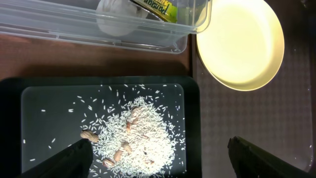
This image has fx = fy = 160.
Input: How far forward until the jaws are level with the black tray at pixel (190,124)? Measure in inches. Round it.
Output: Looks like 6 inches.
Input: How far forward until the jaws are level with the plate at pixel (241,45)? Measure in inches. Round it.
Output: Looks like 10 inches.
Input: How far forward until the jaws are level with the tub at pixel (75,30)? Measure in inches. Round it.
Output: Looks like 6 inches.
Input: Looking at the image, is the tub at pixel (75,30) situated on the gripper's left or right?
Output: Confirmed: left.
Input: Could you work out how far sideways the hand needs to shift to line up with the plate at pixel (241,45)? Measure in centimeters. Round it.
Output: Maybe 16 centimeters to the right.
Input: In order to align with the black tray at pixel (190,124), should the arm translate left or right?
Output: Confirmed: right.
